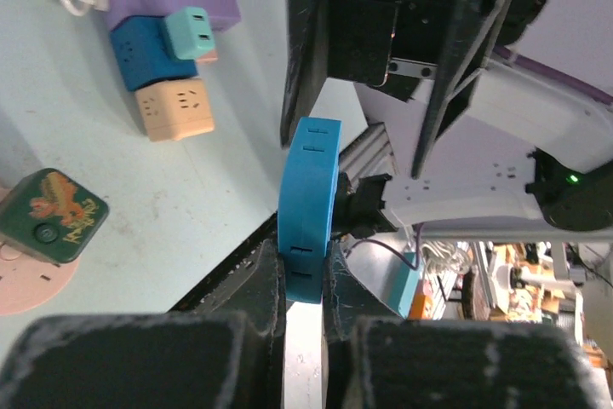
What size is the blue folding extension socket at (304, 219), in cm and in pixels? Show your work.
Actual size ≈ 6.6 cm
Endpoints: (294, 300), (317, 118)
Apparent size = √((317 - 294)² + (300 - 118)²) = 183 px
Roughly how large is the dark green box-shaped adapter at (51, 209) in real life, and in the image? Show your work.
Actual size ≈ 5.9 cm
Endpoints: (23, 251), (71, 180)
Apparent size = √((71 - 23)² + (251 - 180)²) = 86 px
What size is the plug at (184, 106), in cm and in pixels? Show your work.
Actual size ≈ 7.2 cm
Endpoints: (142, 118), (208, 100)
Apparent size = √((208 - 142)² + (118 - 100)²) = 68 px
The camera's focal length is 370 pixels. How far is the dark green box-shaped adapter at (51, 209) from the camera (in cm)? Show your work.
Depth = focal length × actual size / apparent size = 370 × 5.9 / 86 = 25.4 cm
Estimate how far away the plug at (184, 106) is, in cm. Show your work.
Depth = focal length × actual size / apparent size = 370 × 7.2 / 68 = 39.2 cm
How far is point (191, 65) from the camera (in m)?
0.39
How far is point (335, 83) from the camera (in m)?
0.71
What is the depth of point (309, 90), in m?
0.20
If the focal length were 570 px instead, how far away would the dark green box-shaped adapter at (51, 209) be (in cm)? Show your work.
Depth = focal length × actual size / apparent size = 570 × 5.9 / 86 = 39.1 cm
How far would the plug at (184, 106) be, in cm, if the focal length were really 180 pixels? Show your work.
Depth = focal length × actual size / apparent size = 180 × 7.2 / 68 = 19.1 cm
